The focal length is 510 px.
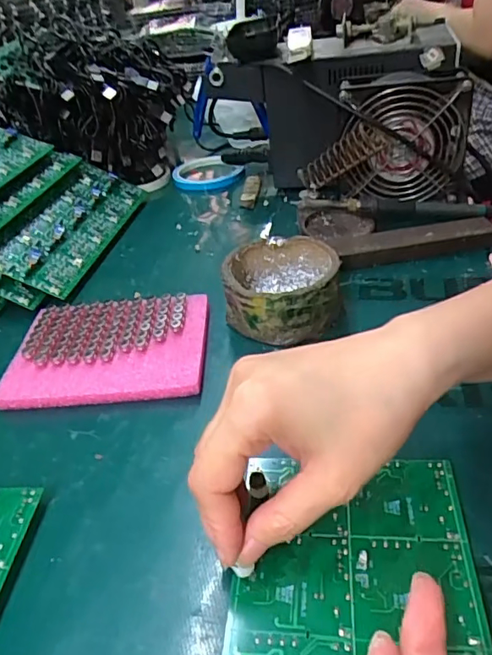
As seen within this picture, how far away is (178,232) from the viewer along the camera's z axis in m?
0.550

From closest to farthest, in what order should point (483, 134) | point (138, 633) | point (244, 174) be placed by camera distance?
point (138, 633), point (244, 174), point (483, 134)

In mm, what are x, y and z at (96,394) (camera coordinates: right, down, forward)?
(-101, 45, 348)

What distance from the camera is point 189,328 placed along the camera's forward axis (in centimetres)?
39.3

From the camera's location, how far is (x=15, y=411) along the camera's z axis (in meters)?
0.357

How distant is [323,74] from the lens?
0.499 metres

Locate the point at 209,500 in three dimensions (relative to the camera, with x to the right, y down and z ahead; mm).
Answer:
(-15, 72, 215)

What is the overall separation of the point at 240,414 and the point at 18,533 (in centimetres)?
15.2

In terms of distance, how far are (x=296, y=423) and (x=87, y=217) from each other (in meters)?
0.408

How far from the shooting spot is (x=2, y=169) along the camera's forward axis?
1.650ft

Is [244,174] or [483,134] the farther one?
[483,134]

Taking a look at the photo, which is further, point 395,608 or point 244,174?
point 244,174

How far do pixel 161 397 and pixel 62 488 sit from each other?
0.084 m

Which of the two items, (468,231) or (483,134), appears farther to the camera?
(483,134)

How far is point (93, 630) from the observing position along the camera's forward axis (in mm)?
236

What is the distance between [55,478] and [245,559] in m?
0.138

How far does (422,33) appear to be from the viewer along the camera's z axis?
0.492 meters

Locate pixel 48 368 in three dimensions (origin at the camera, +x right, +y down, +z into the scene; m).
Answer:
(-0.142, 0.030, 0.371)

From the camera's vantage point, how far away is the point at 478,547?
0.812 feet

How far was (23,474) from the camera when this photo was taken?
1.028 ft

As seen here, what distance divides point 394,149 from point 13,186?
375mm

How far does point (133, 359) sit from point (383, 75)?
35.8cm

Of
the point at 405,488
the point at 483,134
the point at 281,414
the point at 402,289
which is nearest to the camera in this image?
the point at 281,414
